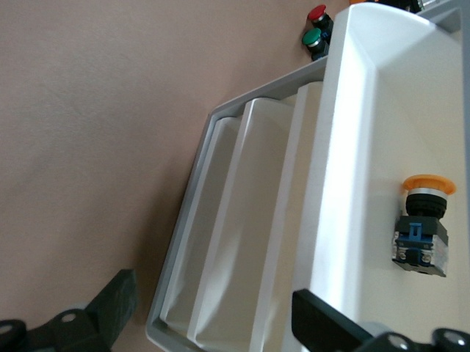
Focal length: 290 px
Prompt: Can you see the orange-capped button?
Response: Yes

